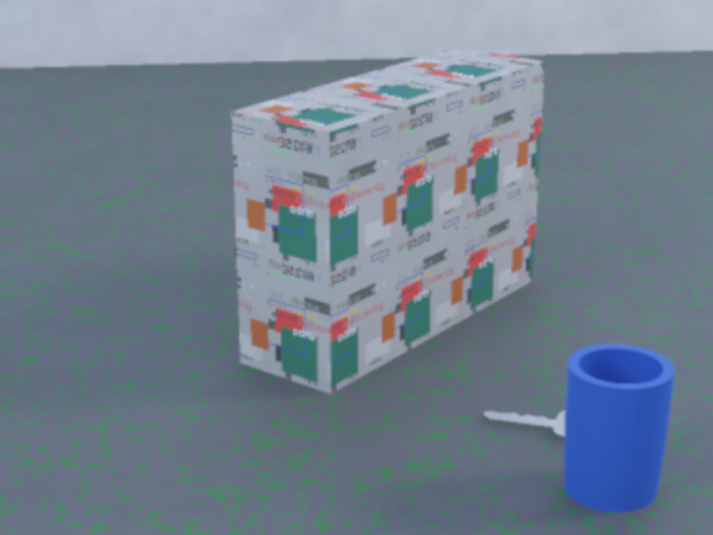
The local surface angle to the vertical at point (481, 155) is 0 deg.
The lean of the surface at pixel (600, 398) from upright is 0 deg.
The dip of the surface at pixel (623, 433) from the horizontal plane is 89 deg.
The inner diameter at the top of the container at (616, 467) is 0.032 metres.
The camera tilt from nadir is 69 deg.
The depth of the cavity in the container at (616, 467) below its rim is 0.051 metres.
